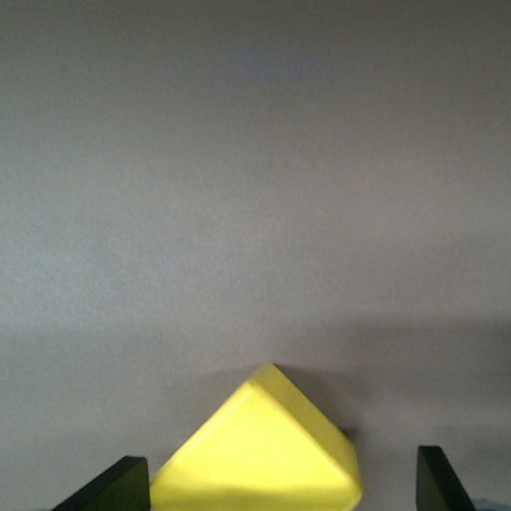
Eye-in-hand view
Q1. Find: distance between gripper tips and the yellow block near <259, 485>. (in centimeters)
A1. 2.5 centimeters

